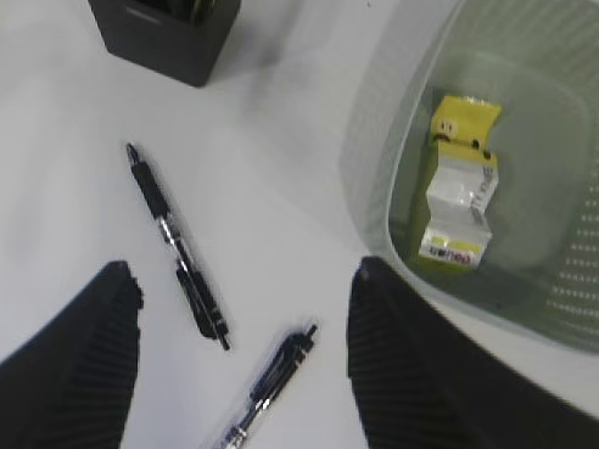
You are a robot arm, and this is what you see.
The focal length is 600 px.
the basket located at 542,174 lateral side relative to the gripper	right
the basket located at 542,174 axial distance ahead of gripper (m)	0.257
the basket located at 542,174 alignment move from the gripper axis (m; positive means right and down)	[0.208, 0.109]
